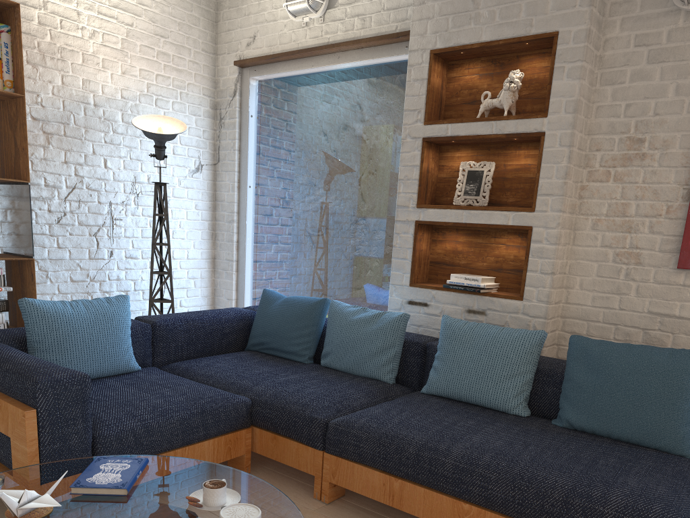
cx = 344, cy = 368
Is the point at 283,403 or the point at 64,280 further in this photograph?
the point at 64,280

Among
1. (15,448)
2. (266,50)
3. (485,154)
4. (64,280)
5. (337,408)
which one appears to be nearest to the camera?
(15,448)

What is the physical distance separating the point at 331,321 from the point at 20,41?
212cm

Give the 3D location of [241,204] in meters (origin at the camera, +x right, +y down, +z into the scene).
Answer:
(-0.79, -1.25, 4.46)

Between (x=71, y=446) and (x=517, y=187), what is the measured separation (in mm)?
2478

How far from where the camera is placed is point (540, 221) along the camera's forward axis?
9.49 feet

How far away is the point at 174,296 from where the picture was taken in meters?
4.47

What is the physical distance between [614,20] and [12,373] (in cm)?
300

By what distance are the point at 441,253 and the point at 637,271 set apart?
1.07 m

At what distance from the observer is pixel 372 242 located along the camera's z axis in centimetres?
385

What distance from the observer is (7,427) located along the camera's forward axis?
2.06 meters

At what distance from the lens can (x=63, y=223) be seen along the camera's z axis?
12.2 feet

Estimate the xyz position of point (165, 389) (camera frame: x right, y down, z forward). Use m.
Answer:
(-0.83, 0.10, 2.71)

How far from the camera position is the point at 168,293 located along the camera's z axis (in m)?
4.42

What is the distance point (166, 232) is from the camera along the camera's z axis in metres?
3.85

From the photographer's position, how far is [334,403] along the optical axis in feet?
8.85

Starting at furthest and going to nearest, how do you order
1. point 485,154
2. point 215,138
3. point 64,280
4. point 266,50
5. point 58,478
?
point 215,138 → point 266,50 → point 64,280 → point 485,154 → point 58,478

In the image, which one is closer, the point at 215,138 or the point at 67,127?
the point at 67,127

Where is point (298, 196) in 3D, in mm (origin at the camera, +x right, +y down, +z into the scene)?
(-329, -1224, 4183)

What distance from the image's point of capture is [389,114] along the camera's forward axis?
364 cm

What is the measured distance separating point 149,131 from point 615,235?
2.82 meters

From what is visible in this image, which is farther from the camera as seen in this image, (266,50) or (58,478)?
(266,50)

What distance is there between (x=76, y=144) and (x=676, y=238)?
345 cm
